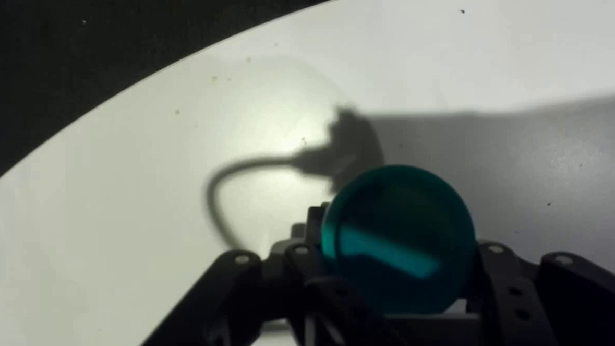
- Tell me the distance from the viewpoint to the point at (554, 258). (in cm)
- approx. 12.0 centimeters
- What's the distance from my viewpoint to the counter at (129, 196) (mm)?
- approx. 197 millimeters
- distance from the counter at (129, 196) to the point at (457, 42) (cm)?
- approx. 17.5 centimeters
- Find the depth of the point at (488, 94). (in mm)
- approx. 172 millimeters
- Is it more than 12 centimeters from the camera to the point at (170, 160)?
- yes
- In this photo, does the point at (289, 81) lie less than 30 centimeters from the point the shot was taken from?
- yes
